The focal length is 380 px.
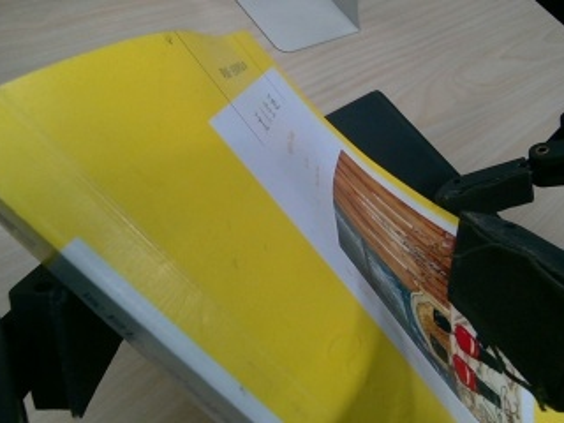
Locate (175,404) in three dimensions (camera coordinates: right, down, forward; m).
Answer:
(-0.045, 0.082, 0.160)

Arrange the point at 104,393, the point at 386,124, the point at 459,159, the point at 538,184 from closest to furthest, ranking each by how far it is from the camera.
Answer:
the point at 104,393 → the point at 538,184 → the point at 386,124 → the point at 459,159

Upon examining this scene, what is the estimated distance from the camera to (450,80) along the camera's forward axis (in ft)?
1.073

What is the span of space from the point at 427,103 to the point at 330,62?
8.3cm

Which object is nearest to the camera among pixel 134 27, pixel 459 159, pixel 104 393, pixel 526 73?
pixel 104 393

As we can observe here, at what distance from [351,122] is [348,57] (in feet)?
0.369

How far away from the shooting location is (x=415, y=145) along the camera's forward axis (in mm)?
219

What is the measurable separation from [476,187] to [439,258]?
41 mm

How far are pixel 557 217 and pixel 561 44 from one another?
242 millimetres

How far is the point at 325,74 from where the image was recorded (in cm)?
28.3

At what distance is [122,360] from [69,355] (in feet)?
0.358

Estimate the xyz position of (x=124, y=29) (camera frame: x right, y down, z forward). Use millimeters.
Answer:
(-104, -120, 245)

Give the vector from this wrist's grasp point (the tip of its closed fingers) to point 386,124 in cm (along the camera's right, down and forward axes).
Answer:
(5.5, -5.7, 10.7)

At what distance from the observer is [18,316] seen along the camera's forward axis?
0.203ft

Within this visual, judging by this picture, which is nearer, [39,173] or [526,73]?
[39,173]

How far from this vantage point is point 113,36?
0.786ft

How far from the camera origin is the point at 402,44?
0.330m

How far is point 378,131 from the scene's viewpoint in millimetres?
217

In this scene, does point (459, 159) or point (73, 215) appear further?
point (459, 159)

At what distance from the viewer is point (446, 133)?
294 mm

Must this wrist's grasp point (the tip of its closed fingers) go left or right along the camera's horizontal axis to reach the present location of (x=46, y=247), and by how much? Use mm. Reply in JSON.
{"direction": "left", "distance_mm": 39}

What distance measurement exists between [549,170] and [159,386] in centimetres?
19.5

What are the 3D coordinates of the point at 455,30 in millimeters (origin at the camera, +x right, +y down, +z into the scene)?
(164, -171, 367)

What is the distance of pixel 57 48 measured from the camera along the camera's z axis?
0.223 meters

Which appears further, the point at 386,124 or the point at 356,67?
the point at 356,67

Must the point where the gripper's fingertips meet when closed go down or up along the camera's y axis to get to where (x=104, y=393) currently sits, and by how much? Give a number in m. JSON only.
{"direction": "down", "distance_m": 0.068}

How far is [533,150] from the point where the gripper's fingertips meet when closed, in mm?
128
